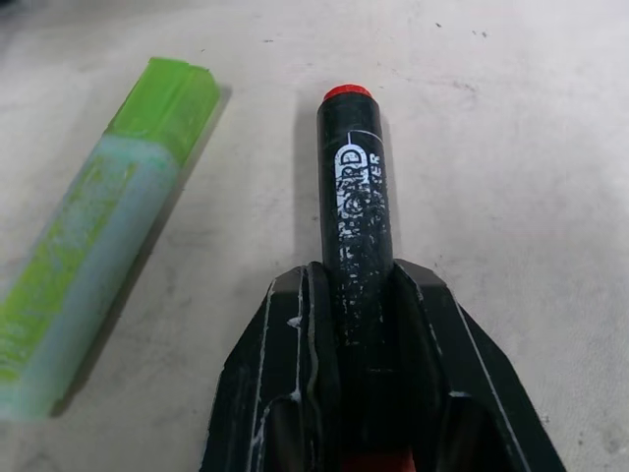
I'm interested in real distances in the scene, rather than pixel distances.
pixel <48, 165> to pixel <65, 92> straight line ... 3.6cm
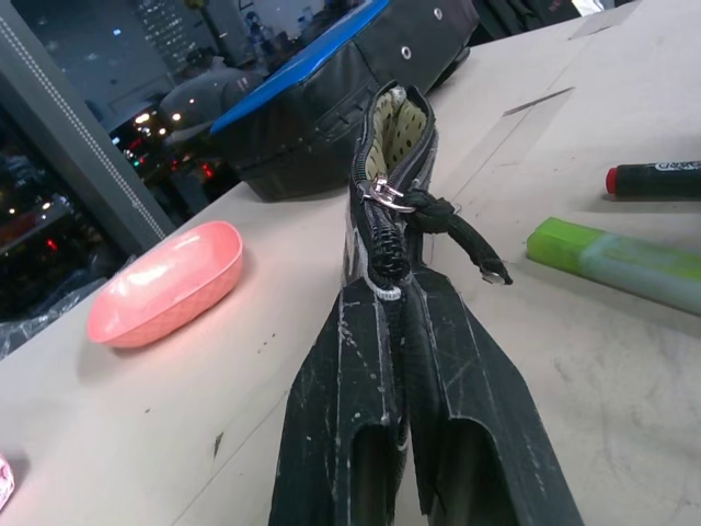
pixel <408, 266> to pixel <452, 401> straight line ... 3.2cm
